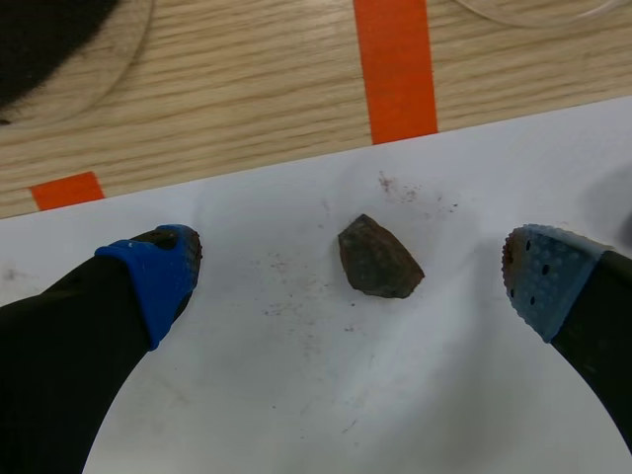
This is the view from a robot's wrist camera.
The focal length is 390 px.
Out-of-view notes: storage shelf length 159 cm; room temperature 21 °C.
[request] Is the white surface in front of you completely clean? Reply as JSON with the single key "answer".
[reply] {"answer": "no"}
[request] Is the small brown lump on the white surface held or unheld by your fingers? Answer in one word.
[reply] Unheld
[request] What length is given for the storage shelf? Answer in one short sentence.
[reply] The storage shelf is 159 cm long.
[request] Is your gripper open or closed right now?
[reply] It is open
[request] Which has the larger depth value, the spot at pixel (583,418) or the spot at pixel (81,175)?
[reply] The spot at pixel (583,418)
